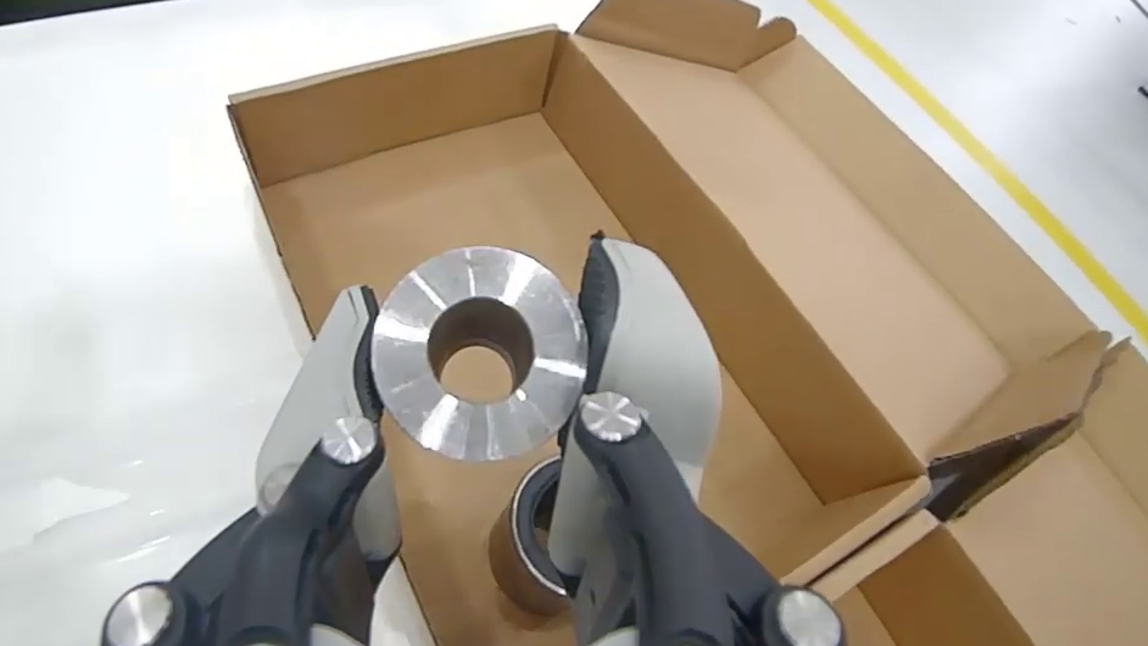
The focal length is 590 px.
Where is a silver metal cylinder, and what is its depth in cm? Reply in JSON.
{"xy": [490, 298], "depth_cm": 11.2}
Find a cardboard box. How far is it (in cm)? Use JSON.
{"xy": [902, 360], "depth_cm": 28.7}
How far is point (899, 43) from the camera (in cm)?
171.6
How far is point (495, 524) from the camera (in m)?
0.26
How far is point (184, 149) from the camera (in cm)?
37.8
